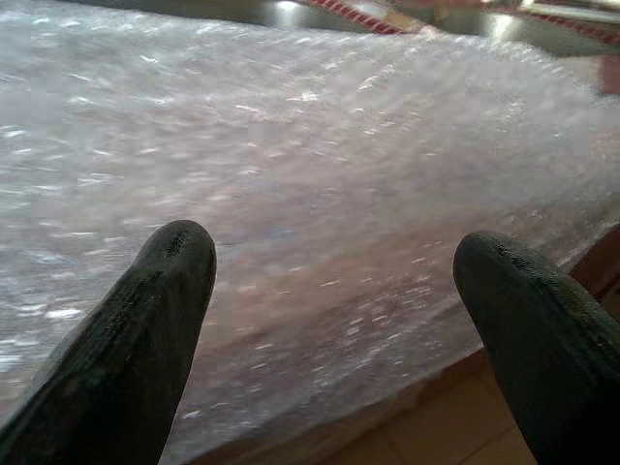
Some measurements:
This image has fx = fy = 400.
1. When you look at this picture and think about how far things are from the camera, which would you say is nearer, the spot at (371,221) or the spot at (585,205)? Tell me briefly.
The spot at (371,221), I think.
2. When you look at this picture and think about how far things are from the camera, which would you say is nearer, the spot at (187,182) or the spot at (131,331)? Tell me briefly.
The spot at (131,331), I think.
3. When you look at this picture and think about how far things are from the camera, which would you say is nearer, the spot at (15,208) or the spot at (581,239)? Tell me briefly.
The spot at (15,208), I think.
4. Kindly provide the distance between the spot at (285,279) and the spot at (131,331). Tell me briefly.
About 75 millimeters apart.
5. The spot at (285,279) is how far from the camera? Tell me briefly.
Around 134 millimeters.
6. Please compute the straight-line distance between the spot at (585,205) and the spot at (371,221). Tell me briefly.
Just about 180 millimeters.
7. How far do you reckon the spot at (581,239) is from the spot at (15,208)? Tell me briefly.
About 342 millimeters.
